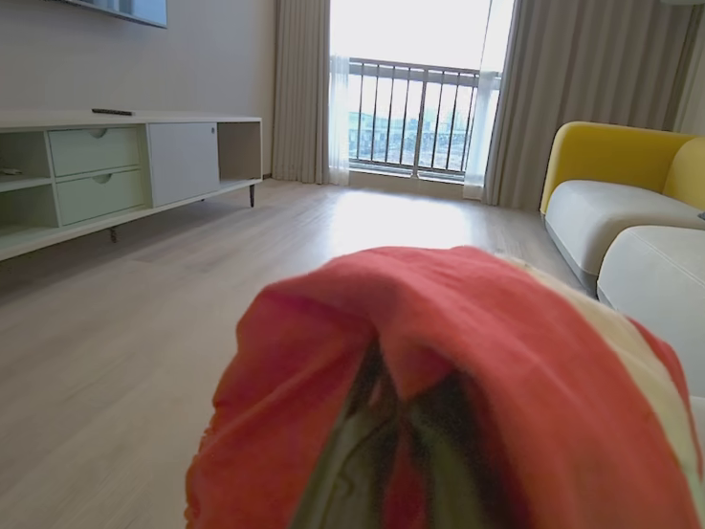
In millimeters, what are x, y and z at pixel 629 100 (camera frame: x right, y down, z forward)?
(1946, -1148, 3150)

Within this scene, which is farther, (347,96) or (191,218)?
(347,96)

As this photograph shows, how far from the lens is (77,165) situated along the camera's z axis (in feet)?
5.025

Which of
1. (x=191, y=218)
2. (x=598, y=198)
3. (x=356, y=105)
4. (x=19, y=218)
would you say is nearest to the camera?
(x=19, y=218)

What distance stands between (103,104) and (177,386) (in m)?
1.532

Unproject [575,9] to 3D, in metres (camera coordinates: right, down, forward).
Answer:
(1.506, -1.729, 3.067)

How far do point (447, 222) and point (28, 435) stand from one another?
225.7 centimetres

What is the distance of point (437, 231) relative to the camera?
2.577 m

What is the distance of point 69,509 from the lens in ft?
2.499

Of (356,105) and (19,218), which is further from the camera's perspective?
(356,105)

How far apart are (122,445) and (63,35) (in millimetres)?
1660

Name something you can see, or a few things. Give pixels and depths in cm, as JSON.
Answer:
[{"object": "TV cabinet", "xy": [31, 181], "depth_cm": 140.4}]

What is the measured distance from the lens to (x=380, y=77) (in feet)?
11.931

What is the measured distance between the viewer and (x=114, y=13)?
198.6cm

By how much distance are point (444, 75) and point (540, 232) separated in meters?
1.560

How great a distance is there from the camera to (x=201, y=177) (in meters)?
2.165

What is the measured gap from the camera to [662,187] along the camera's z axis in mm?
2405

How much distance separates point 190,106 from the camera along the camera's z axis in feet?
8.799
